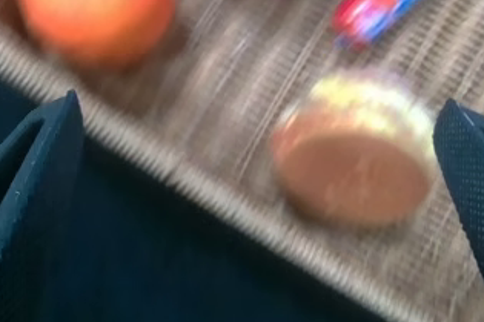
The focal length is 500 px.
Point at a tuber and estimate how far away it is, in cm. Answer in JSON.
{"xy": [357, 164], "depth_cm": 22.2}
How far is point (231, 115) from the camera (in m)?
0.282
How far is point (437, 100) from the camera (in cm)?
28.6
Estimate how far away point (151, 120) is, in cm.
28.0
